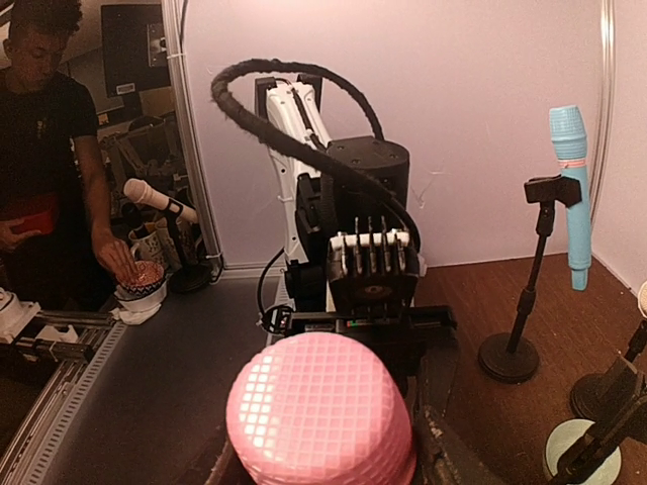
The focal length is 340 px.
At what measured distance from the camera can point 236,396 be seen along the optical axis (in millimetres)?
66

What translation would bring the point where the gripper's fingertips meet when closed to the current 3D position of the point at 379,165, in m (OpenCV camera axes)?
(0.030, -0.102, 0.118)

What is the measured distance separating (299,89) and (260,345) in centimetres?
43.5

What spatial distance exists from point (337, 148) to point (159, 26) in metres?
0.754

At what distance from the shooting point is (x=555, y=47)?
59.6cm

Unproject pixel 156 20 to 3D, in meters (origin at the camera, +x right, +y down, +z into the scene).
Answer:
(-0.422, -0.537, 0.646)

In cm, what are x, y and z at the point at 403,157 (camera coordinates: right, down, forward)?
(5.0, -5.5, 21.9)

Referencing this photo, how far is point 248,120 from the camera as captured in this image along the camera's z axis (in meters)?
0.115

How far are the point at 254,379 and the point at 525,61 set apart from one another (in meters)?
0.842

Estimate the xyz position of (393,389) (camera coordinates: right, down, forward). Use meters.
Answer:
(0.014, 0.032, 0.068)

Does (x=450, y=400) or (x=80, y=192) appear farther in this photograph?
(x=80, y=192)

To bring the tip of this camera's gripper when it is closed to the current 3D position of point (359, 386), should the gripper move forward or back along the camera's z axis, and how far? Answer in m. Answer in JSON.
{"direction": "back", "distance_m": 0.026}

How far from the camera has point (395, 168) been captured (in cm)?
21.0

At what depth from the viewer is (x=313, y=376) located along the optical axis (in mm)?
68

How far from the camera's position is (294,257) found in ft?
1.794

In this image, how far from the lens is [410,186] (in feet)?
2.499

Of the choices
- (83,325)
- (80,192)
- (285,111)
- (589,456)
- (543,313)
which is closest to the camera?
(589,456)

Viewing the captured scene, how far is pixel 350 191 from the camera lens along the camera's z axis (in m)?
0.215

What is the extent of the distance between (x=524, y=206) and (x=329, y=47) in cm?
60.7

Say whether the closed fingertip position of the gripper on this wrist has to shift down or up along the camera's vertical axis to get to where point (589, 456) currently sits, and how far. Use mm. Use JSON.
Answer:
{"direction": "down", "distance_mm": 56}

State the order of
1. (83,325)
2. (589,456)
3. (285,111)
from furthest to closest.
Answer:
1. (83,325)
2. (285,111)
3. (589,456)

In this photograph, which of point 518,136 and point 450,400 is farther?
point 518,136

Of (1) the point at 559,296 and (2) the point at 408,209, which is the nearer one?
(1) the point at 559,296

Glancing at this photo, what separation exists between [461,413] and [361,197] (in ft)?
1.294

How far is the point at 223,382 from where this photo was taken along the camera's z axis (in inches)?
20.47

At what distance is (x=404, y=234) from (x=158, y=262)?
846 millimetres

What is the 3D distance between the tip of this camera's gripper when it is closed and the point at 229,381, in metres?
0.494
